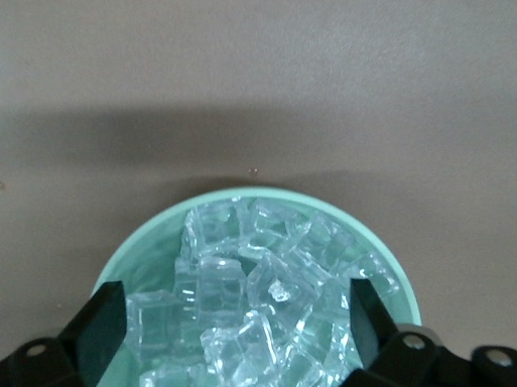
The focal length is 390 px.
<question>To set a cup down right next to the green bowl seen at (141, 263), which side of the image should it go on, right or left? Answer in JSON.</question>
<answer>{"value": "left"}</answer>
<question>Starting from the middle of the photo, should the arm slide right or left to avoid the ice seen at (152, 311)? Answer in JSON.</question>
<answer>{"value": "right"}</answer>
